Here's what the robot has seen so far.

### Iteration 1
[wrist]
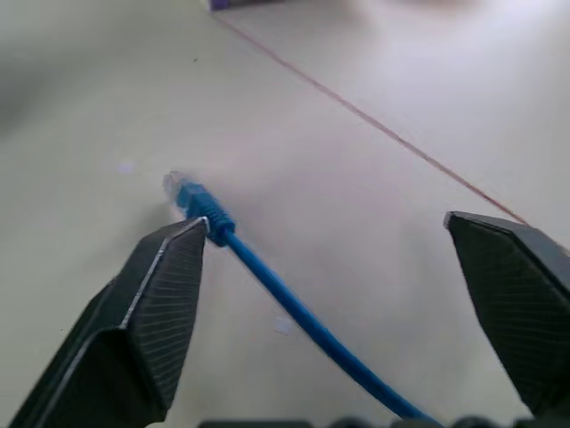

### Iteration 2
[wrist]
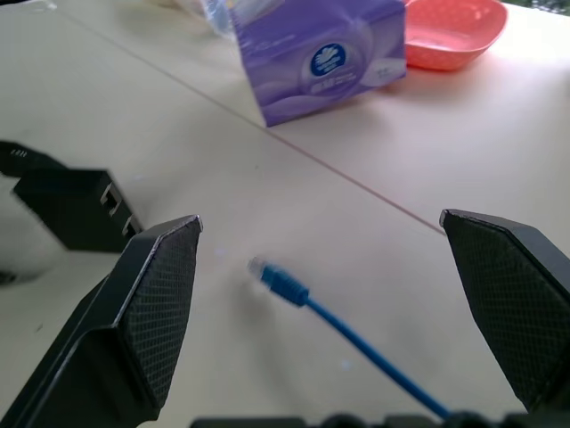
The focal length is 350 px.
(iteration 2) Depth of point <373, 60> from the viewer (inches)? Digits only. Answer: 11.5
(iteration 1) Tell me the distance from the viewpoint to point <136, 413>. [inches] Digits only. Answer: 2.5
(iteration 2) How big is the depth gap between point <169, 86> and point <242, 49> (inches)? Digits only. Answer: 4.3
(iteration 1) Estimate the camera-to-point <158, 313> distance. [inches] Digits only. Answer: 2.6
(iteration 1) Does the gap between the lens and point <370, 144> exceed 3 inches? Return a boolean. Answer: true
